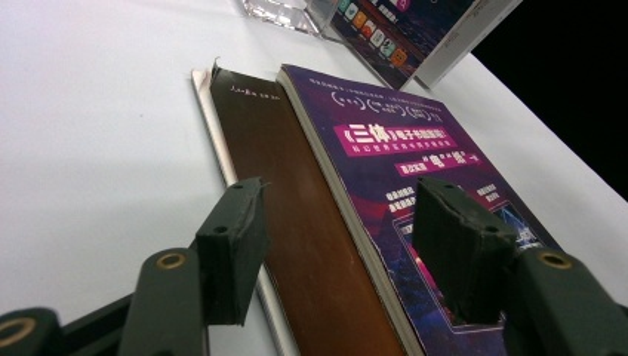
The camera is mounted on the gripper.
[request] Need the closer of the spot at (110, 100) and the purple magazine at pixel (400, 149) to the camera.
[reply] spot at (110, 100)
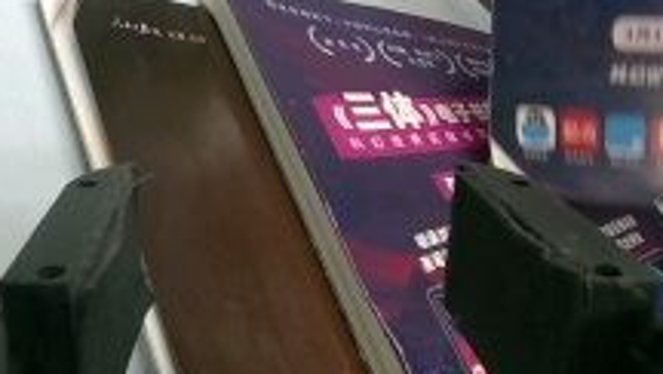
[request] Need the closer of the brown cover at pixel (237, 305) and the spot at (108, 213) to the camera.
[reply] spot at (108, 213)
